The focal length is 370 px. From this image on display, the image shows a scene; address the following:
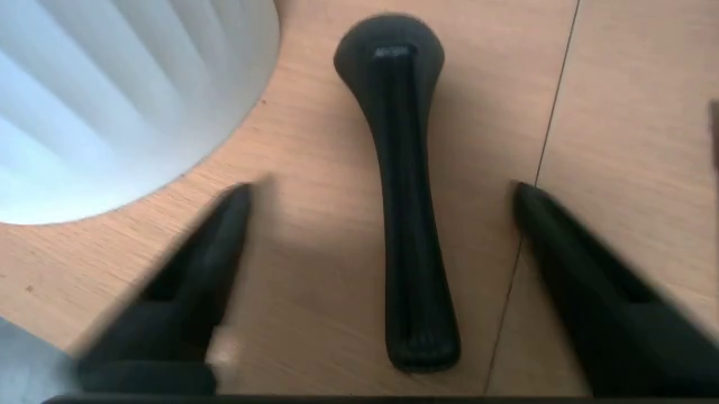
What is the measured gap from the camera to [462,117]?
0.494 ft

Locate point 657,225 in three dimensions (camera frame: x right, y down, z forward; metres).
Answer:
(0.101, 0.008, 0.123)

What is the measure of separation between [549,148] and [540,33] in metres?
0.06

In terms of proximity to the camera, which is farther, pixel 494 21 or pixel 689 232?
pixel 494 21

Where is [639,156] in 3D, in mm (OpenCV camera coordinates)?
(104, -16, 134)

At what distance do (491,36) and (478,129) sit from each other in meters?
0.05

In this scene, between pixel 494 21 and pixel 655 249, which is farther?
pixel 494 21

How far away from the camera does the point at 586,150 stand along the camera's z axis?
138 millimetres

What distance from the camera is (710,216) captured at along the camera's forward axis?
122 mm

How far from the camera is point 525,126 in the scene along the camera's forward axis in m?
0.14

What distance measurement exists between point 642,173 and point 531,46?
0.07m

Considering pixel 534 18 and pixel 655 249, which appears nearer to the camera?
pixel 655 249

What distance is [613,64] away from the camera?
15.4 centimetres

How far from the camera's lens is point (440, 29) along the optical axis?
0.572ft

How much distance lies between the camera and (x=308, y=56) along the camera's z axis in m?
0.17

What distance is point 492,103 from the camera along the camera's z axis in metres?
0.15
